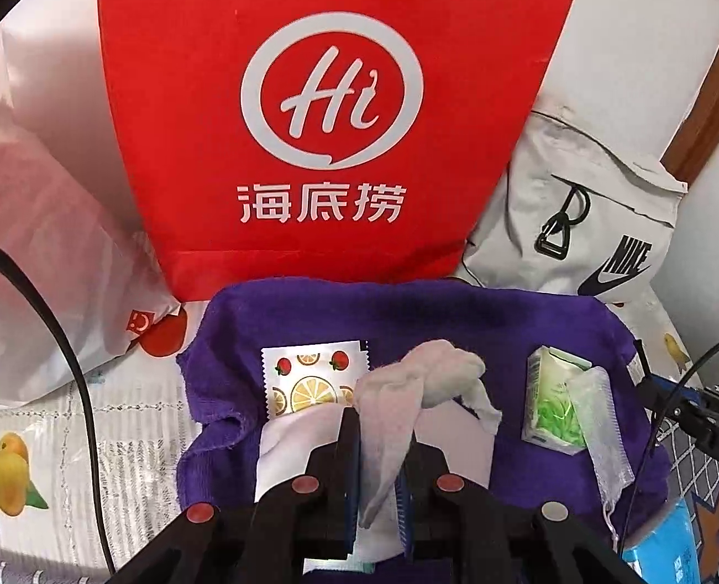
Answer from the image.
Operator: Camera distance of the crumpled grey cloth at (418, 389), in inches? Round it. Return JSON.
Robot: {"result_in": 4}
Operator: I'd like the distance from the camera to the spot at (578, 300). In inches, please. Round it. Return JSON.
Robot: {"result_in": 10}
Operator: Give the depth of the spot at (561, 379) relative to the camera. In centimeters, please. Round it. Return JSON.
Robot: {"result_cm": 21}
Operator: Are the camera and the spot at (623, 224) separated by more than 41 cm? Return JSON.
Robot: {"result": false}
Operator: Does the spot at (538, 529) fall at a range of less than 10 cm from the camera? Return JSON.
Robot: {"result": true}
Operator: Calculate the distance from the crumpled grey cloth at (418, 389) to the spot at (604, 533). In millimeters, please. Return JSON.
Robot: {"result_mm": 205}
